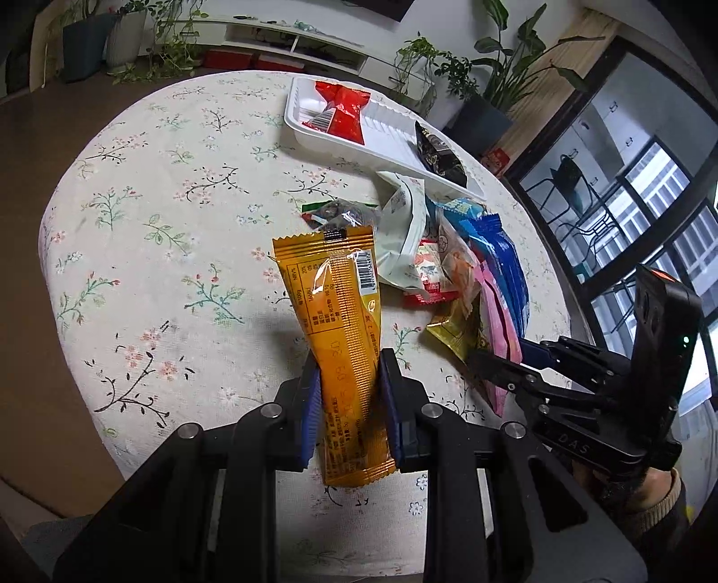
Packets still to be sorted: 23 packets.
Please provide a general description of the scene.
A table with a floral cloth holds a tray containing packets, beside a pile of further packets in various colours. One black gripper is positioned around a packet in the foreground, while another gripper is at the right. Potted plants, a low cabinet and large glass panels are visible in the background.
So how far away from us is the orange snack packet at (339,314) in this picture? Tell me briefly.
Looks like 11.1 centimetres.
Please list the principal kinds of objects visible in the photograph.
Packets, tray, table, grippers, potted plants
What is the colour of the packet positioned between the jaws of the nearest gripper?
The packet between the jaws is orange.
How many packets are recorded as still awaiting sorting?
There are 23 packets still to be sorted.
